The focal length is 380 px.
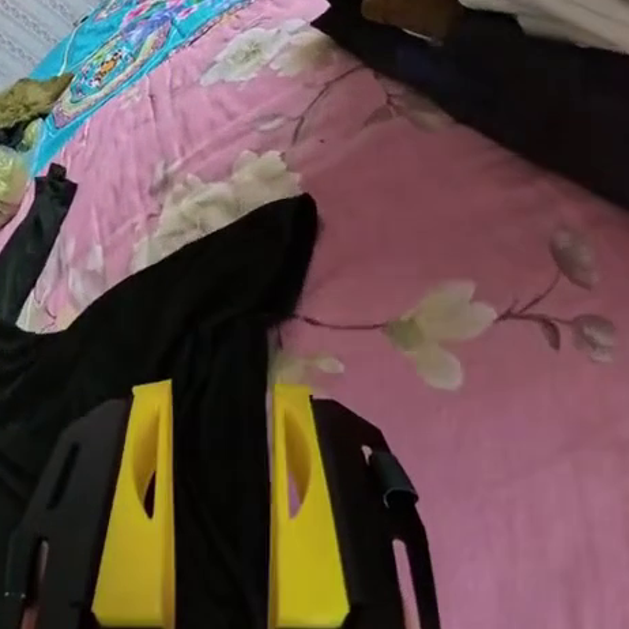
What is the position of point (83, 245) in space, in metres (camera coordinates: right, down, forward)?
(-0.270, -0.093, 0.403)

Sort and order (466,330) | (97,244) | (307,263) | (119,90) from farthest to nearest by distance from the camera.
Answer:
(119,90)
(97,244)
(307,263)
(466,330)

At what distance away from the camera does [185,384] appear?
0.234 meters

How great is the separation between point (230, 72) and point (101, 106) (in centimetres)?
31.2

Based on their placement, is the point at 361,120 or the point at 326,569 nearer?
the point at 326,569

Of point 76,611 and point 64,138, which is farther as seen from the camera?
point 64,138

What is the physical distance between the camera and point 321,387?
218mm

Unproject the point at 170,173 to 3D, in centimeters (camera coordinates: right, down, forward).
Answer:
(-14.1, -15.2, 37.2)

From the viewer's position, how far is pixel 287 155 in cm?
31.1

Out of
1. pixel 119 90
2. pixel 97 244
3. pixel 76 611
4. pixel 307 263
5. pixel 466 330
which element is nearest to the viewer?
pixel 76 611

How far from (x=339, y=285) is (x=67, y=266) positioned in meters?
0.356

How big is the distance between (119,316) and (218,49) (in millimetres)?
394

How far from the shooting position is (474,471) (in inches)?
6.75

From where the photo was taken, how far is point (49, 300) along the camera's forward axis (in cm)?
39.5

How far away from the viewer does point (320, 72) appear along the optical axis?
337 millimetres

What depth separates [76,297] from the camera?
37.5 centimetres

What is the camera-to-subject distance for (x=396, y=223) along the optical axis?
245mm

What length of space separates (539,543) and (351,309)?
0.160 metres

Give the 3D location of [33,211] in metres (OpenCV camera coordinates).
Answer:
(-0.397, -0.172, 0.455)

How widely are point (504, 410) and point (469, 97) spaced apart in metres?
0.206

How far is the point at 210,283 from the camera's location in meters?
0.254

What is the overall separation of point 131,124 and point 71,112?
0.320 m

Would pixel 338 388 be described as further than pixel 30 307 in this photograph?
No
